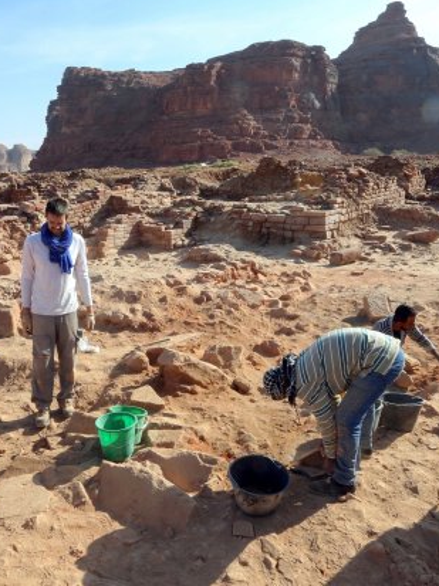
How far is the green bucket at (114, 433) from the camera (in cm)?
334.2
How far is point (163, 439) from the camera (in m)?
3.604
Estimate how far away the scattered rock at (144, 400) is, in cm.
410.5
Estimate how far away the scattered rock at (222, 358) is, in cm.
484.0
